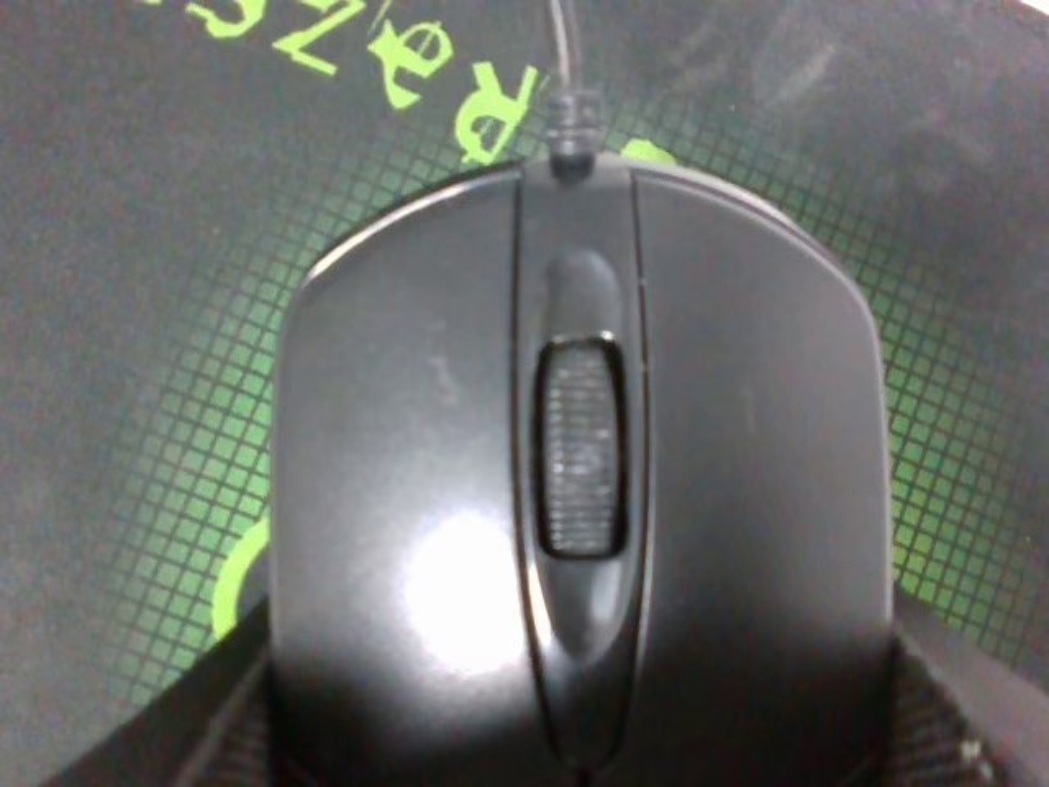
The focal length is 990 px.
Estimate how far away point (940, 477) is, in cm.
17.4
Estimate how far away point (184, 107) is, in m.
0.166
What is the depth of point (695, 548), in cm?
8.0
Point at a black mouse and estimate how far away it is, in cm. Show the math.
Pixel: (574, 494)
Edges: (272, 471), (887, 471)
Apparent span = 887 - 272 = 615 px
Real span ≈ 5.3 cm
Depth = focal length * real span / apparent span = 990 * 5.3 / 615 = 8.5 cm
